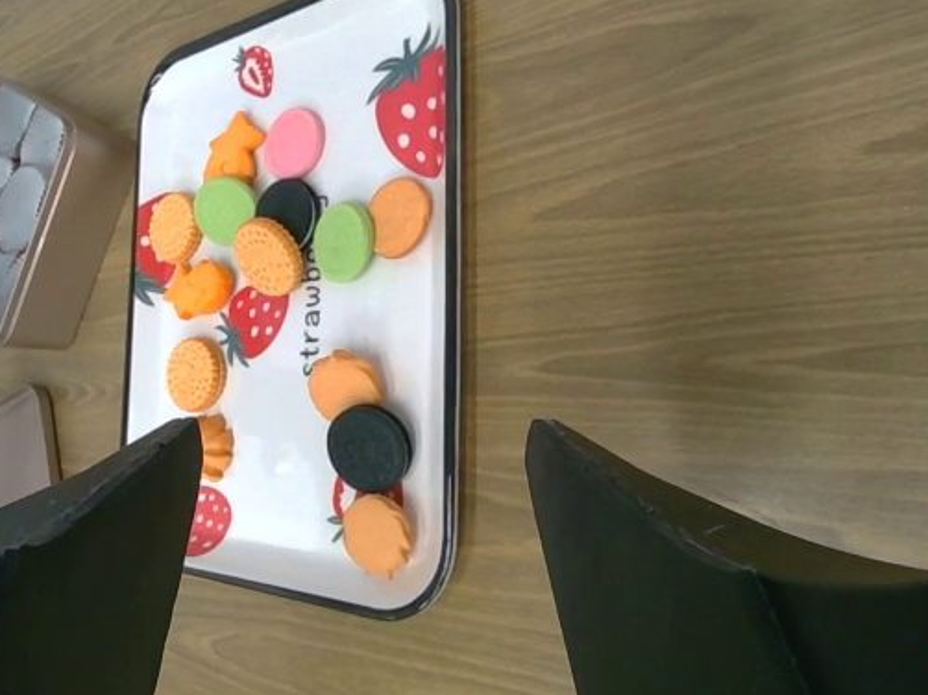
Identify which of the black cookie at x=370, y=448 and the pink cookie at x=293, y=146 is closer to the gripper's fingertips.
the black cookie
The black cookie at x=370, y=448 stays put; if you carried the orange cookie at x=195, y=363 there, would you move it right or left across the image?
right
Does the tray at x=280, y=498 lie to the right of the gripper in the frame?
no
To drag the pink cookie at x=293, y=146 across to the orange cookie at x=195, y=363, does it go up or down in the image?
down
Moving the orange cookie at x=195, y=363 toward the tray at x=280, y=498: up or down, as seen in the picture?
down
